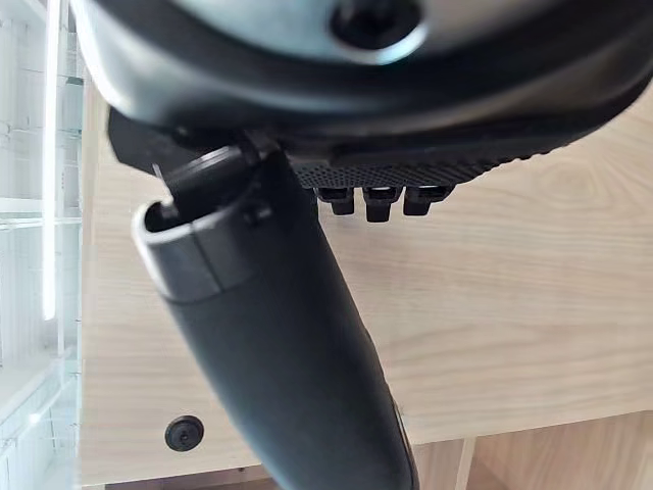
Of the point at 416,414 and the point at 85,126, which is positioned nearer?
the point at 85,126

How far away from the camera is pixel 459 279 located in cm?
30.4

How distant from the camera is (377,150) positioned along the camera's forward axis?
0.180 ft

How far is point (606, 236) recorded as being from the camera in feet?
1.172

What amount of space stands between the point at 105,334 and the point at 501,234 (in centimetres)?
35.0

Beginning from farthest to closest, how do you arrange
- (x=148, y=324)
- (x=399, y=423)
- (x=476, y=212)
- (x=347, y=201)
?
(x=476, y=212) > (x=148, y=324) > (x=347, y=201) > (x=399, y=423)

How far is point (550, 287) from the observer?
13.52 inches

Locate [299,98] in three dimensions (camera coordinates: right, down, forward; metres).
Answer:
(-0.005, -0.023, 0.046)

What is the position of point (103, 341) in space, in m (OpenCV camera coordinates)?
(-0.165, 0.064, 0.216)

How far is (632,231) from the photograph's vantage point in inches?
14.55

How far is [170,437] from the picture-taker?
24.2 centimetres

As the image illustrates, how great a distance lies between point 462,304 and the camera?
311 millimetres

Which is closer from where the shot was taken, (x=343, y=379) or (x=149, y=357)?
(x=343, y=379)

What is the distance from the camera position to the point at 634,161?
0.350 metres

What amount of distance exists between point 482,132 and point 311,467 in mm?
76

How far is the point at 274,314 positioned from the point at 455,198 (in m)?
0.264

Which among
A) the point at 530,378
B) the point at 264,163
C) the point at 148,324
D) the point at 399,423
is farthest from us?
the point at 530,378

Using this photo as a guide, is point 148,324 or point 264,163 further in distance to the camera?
point 148,324

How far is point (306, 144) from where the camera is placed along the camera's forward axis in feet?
0.179

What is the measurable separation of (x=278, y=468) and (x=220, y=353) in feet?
0.104

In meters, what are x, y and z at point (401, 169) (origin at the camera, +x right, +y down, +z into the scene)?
(0.016, -0.020, 0.076)

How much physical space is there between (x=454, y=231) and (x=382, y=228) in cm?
7.6

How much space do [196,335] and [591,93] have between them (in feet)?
0.253
